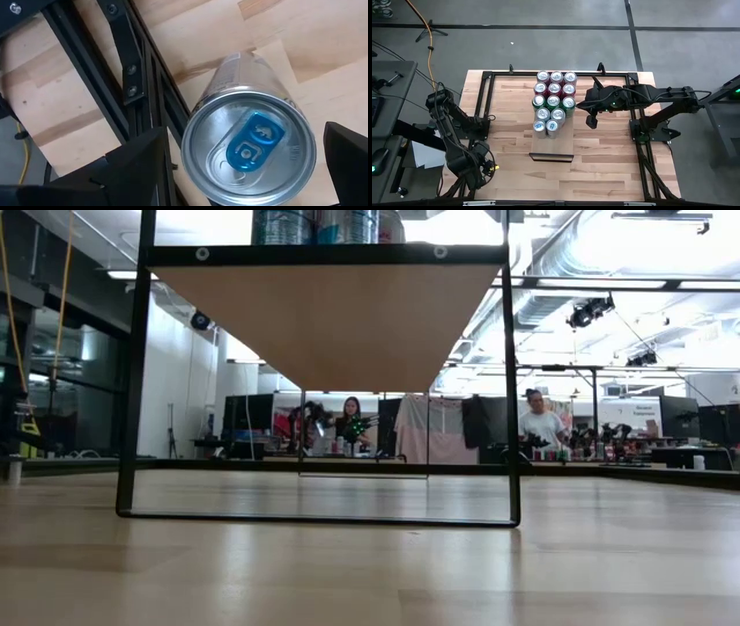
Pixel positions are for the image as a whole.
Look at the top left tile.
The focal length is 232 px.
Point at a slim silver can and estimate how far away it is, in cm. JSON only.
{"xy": [256, 110], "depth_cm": 8.7}
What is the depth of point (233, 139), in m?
0.09
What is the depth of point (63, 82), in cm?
23.4
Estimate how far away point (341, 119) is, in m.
0.22
